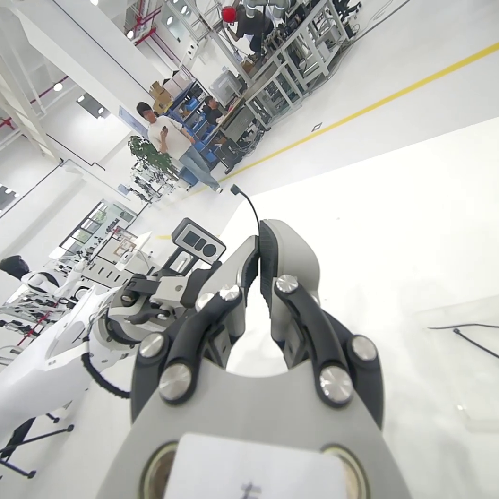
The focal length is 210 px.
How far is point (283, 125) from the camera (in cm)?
358.4
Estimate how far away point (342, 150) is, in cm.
186.6
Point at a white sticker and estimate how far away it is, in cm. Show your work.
Location: (211, 467)
Endpoints: (173, 466), (342, 466)
Apparent span = 342 − 173 = 169 px
Physical span ≈ 3.6 cm
Distance = focal length × physical span ÷ apparent span = 210 × 3.6 ÷ 169 = 4.5 cm
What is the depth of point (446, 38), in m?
1.810
